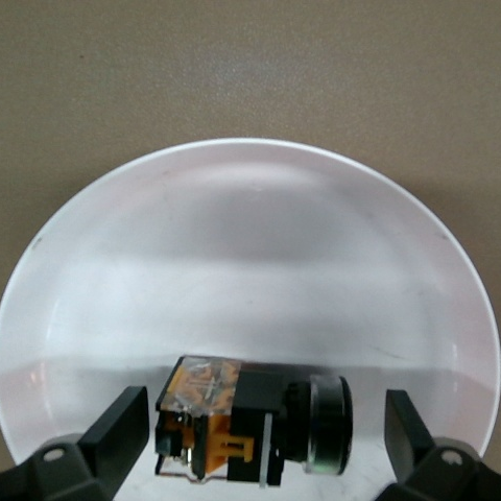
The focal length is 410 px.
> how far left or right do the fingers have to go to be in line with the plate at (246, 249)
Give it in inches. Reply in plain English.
My estimate is 0.3 inches to the left.
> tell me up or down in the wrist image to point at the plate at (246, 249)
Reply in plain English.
That's a move up.
